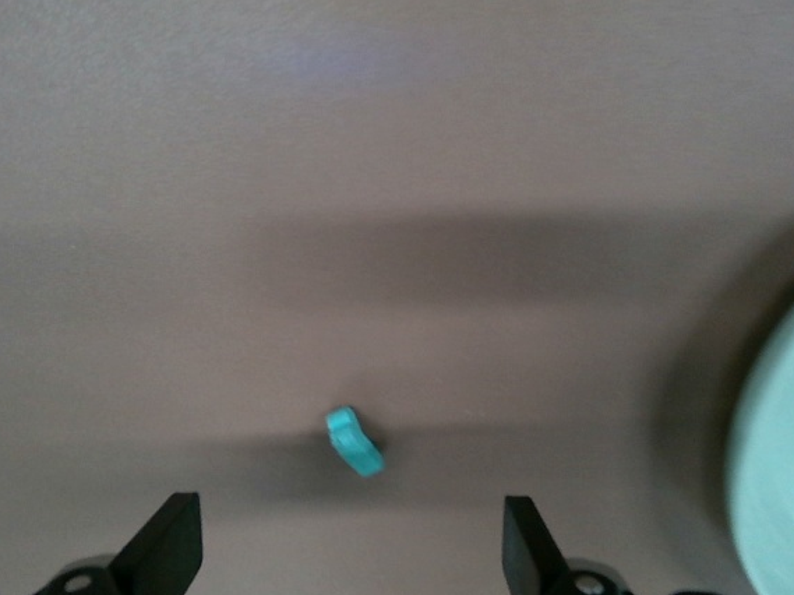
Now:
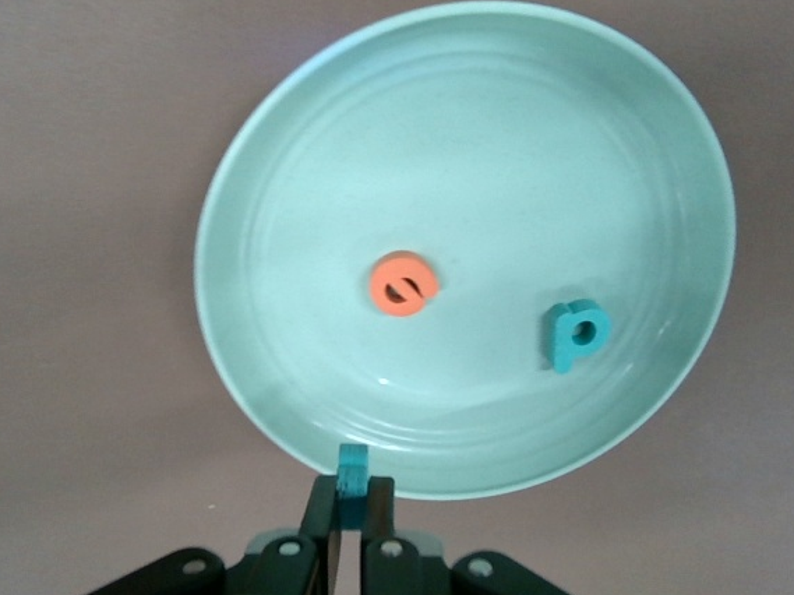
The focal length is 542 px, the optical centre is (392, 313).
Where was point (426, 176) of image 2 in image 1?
out of view
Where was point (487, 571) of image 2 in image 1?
on the gripper
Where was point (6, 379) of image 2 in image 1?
[415, 419]
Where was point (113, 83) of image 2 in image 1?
[730, 131]
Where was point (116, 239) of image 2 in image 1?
[634, 290]
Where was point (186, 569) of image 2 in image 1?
on the gripper
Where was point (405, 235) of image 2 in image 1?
out of view
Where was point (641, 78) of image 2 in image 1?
out of view
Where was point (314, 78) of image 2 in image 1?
out of view
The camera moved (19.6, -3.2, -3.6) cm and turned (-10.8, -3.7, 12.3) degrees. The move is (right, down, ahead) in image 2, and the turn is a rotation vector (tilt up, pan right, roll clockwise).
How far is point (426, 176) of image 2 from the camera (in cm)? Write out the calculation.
Match in image 1: out of view, so can't triangulate
Depth ≈ 20.0 cm
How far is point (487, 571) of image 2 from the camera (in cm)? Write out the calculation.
Match in image 1: it moves with the camera, so can't triangulate
Depth ≈ 10.7 cm
